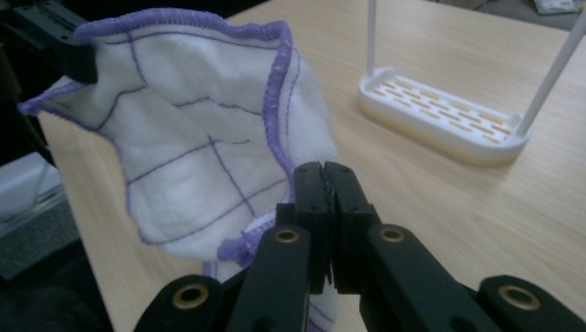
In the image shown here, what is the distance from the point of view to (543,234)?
216 millimetres

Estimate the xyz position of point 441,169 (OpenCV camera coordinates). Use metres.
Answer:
(0.134, 0.002, 0.266)

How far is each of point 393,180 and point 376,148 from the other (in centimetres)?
4.1

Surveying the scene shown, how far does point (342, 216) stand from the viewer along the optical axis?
0.259 ft

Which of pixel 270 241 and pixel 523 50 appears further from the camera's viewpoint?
pixel 523 50

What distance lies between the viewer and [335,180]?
9.6 centimetres

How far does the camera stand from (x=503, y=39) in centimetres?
39.7

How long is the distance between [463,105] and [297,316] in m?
0.314

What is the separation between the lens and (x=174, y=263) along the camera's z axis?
23.9 cm

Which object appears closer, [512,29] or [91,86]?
[91,86]

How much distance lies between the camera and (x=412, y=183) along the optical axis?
26.1 cm

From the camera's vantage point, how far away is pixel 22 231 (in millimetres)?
1199

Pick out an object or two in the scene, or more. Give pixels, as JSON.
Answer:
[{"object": "cloth", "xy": [201, 139]}]

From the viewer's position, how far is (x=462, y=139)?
25.7cm

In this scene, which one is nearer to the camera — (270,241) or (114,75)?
(270,241)

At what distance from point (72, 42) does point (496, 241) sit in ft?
0.940

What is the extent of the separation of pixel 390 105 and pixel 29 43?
0.892 ft

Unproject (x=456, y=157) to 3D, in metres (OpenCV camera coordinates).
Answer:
(0.150, -0.009, 0.270)
